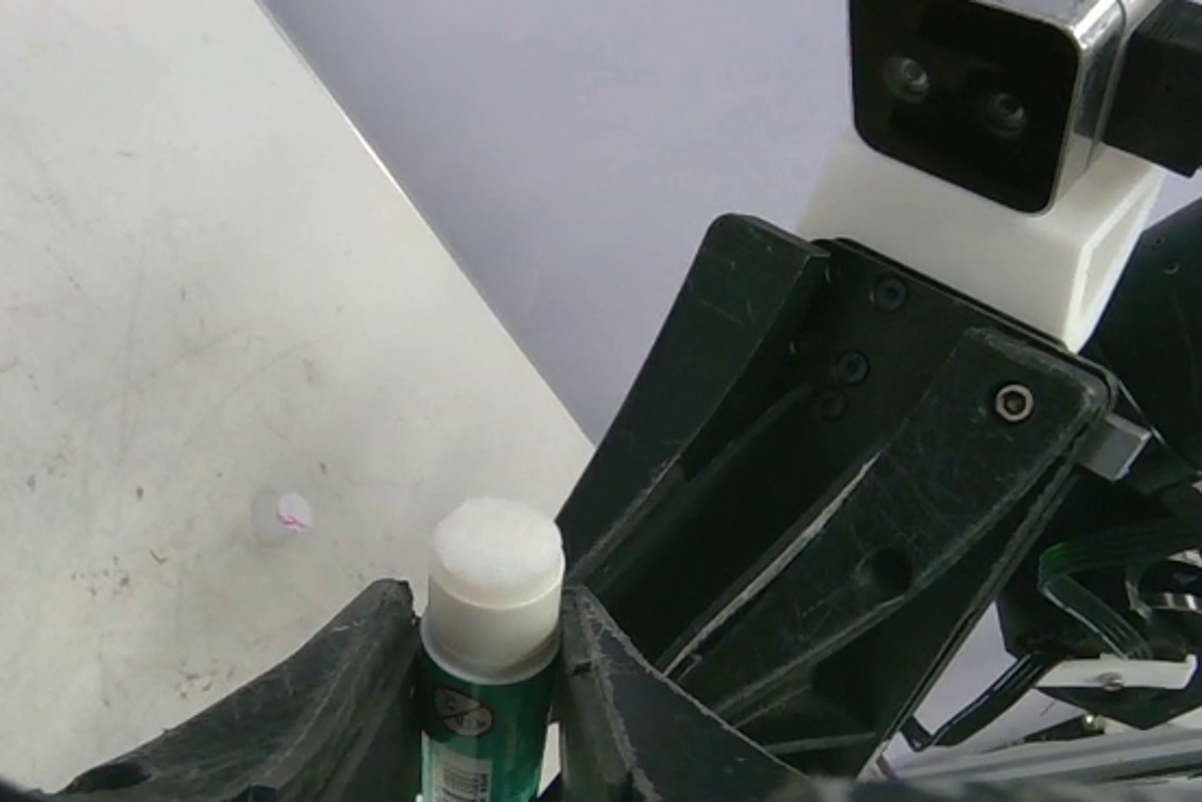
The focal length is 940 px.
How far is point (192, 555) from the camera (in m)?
0.41
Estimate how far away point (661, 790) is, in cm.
7.1
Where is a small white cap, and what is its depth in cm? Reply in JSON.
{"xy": [498, 561], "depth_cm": 11.6}
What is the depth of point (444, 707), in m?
0.13
